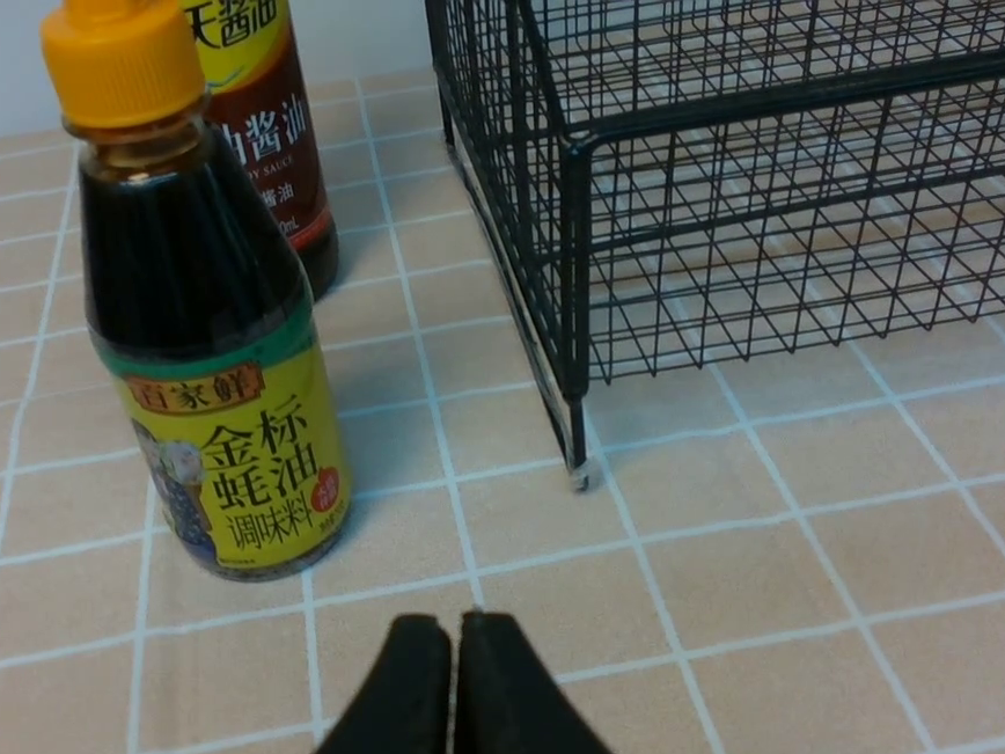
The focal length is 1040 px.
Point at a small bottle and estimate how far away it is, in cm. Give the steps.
Pixel: (198, 282)
Opposite edges: (87, 306), (300, 261)
Apparent size = sqrt((300 - 87)^2 + (306 - 261)^2) = 218 px
True size ≈ 5.1 cm
Depth = focal length * true size / apparent size = 1040 * 5.1 / 218 = 24.3 cm
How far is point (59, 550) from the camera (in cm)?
32.1
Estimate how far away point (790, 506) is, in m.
0.31
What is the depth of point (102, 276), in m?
0.23
